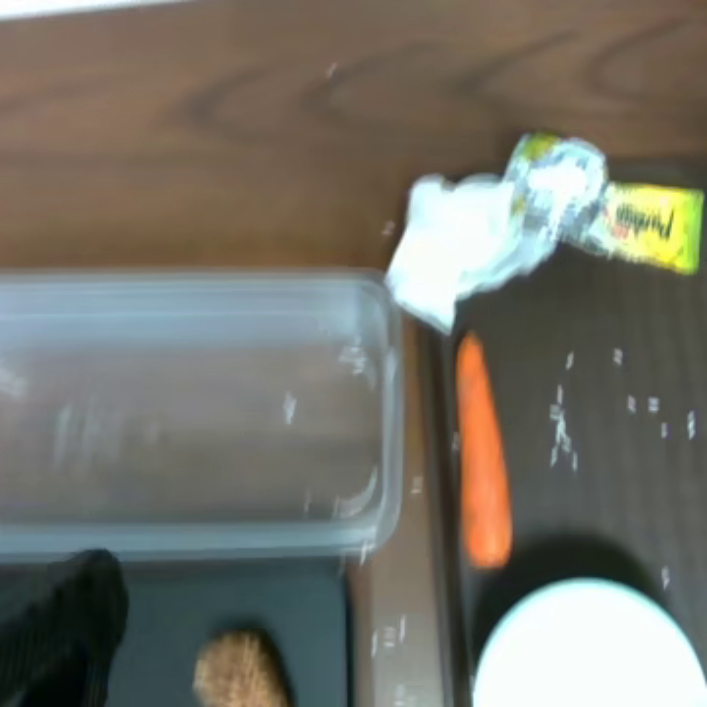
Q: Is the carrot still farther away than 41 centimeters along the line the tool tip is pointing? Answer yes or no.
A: no
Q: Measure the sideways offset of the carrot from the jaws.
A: 3.2 centimeters to the right
